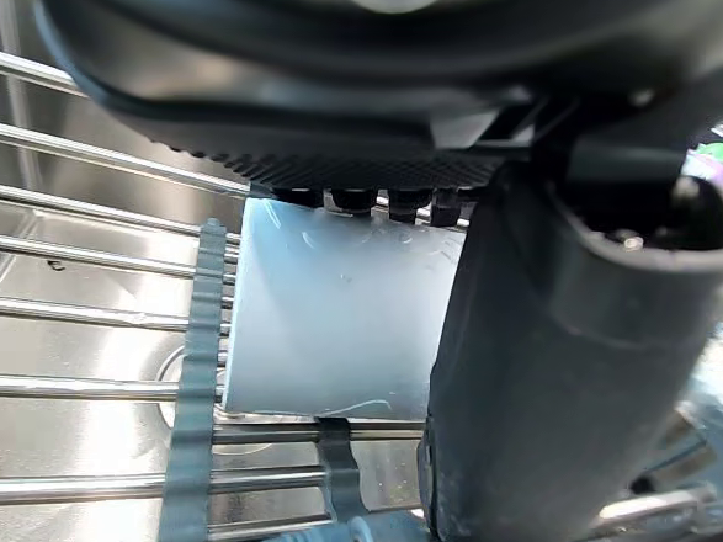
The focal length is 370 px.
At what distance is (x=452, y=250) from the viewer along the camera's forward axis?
111 millimetres

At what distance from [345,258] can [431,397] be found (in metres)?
0.048

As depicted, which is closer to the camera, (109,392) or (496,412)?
(496,412)

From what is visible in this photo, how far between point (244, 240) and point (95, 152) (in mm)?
96

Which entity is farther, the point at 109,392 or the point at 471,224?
the point at 109,392

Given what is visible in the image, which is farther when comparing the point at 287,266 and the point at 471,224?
the point at 287,266

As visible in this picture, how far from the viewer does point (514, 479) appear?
2.43 inches

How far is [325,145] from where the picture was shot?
0.201ft

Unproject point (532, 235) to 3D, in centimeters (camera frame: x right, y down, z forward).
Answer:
(2.3, -0.5, 4.9)

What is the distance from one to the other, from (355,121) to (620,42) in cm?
3.4

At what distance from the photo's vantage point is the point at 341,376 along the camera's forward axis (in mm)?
103

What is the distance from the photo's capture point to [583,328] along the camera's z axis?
0.048m

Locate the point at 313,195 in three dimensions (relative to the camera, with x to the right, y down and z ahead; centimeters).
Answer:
(-1.4, -2.2, 10.7)

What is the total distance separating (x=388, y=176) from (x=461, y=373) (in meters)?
0.041

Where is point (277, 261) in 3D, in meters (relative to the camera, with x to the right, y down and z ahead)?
(-0.023, -0.003, 0.104)

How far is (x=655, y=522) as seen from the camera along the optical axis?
0.117 m

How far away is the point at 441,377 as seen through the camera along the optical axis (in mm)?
71

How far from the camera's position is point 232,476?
10.3 cm

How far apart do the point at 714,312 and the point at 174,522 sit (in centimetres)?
11.5

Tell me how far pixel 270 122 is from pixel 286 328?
0.059 metres

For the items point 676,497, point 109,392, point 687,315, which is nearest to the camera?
point 687,315

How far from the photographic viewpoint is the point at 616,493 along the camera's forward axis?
0.063m

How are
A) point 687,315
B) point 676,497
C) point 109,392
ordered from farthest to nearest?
point 676,497 → point 109,392 → point 687,315
